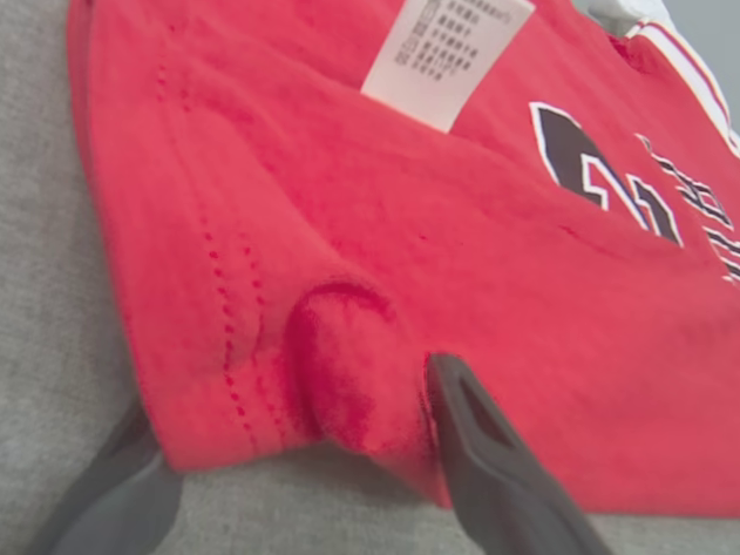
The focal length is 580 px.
The depth at the white care label at <445, 36> is 0.118 metres.
The depth at point <537, 144> is 0.180 metres.
The depth at point <561, 241> is 0.152 metres.
The depth at point <622, 391> is 0.147 metres.
The depth at point <14, 372> is 0.077 metres.
